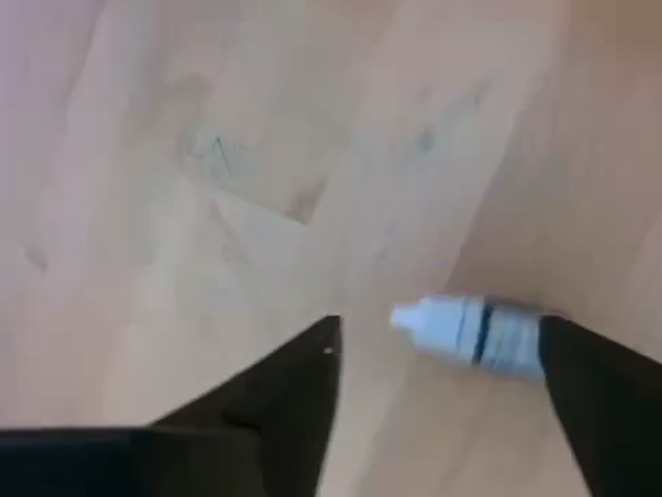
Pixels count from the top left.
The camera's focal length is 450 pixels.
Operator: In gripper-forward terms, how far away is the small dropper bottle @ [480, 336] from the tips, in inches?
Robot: 0.5 inches
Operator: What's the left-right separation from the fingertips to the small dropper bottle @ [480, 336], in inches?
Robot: Right 0.5 inches
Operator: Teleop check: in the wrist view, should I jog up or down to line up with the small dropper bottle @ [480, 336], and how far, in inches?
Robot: Down 0.3 inches
